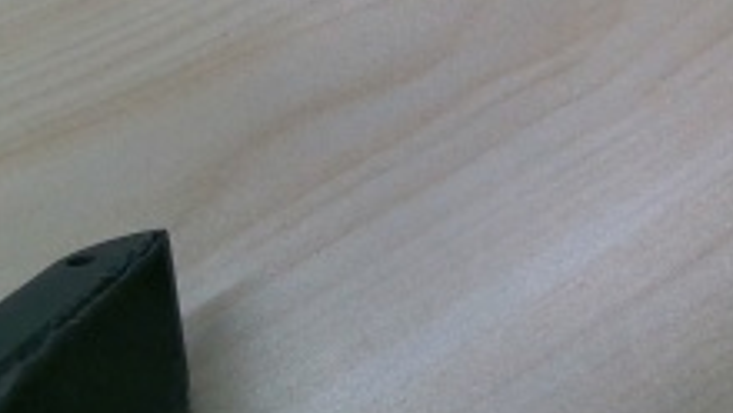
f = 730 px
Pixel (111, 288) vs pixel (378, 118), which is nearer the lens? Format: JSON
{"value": "pixel (111, 288)"}
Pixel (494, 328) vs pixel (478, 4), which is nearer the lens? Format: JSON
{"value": "pixel (494, 328)"}
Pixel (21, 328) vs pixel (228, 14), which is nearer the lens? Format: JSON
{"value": "pixel (21, 328)"}
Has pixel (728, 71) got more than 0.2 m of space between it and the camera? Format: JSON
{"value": false}
